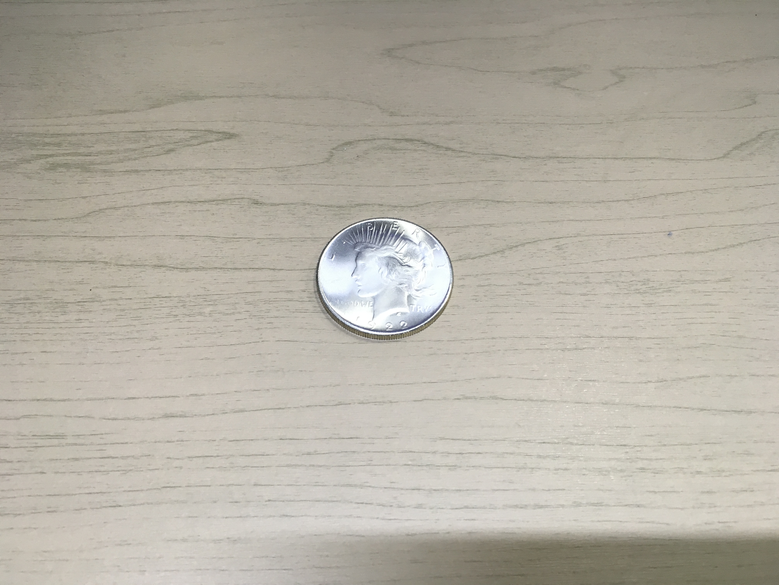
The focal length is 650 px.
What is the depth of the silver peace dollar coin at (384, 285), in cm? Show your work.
Endpoints: (316, 278), (452, 278)
Real size ≈ 3.8 cm
Size in the image = 452 - 316 = 136 px
Depth = focal length × real size / size in the image = 650 × 3.8 / 136 = 18.2 cm
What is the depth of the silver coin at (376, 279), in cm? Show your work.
Endpoints: (316, 278), (453, 278)
Real size ≈ 3.8 cm
Size in the image = 453 - 316 = 137 px
Depth = focal length × real size / size in the image = 650 × 3.8 / 137 = 18.0 cm
